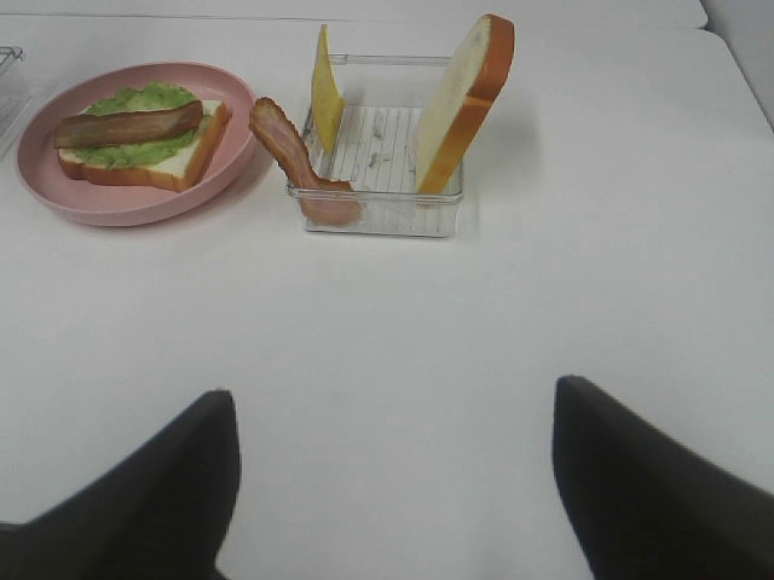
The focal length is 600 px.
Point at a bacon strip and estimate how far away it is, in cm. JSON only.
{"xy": [140, 126], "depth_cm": 53.0}
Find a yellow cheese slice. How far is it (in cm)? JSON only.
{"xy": [327, 99], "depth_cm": 54.1}
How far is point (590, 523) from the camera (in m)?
0.10
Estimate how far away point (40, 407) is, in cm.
39.4
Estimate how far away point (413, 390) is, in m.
0.39
